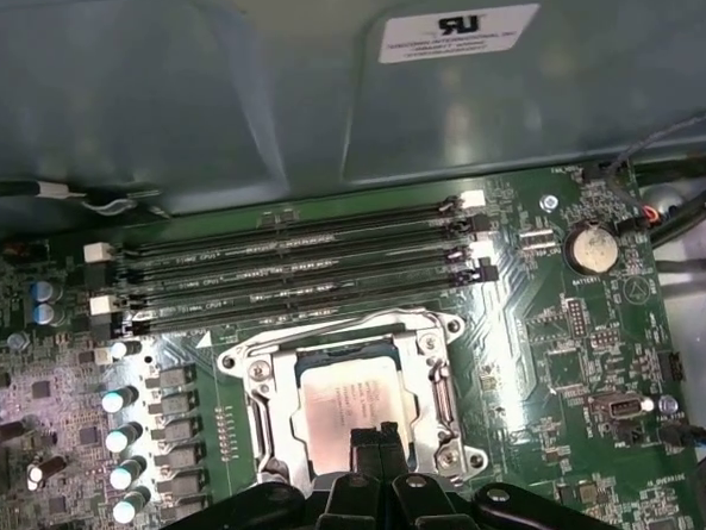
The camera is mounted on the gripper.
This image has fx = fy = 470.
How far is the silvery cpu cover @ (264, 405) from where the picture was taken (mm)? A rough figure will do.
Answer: Around 187 millimeters
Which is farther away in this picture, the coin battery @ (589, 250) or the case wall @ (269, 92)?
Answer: The coin battery
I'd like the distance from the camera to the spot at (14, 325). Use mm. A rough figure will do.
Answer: Around 187 millimeters
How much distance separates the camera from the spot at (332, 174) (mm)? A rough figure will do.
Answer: Around 180 millimeters
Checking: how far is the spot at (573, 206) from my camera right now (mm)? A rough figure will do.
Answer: Around 210 millimeters
